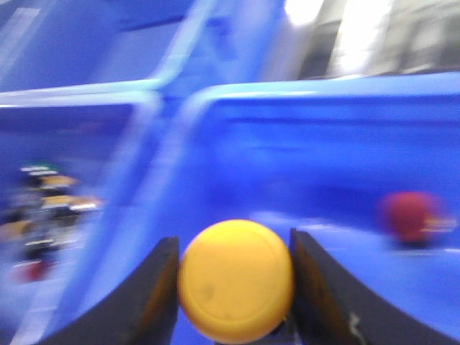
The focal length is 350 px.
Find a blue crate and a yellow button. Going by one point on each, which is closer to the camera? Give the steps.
Blue crate: at (304, 154), depth ~ 31.8 cm
Yellow button: at (235, 282), depth ~ 9.3 cm
Compare the depths: 9.3 < 31.8
Answer: yellow button
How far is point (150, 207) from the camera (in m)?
0.259
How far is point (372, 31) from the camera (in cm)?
46.4
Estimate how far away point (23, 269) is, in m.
0.486
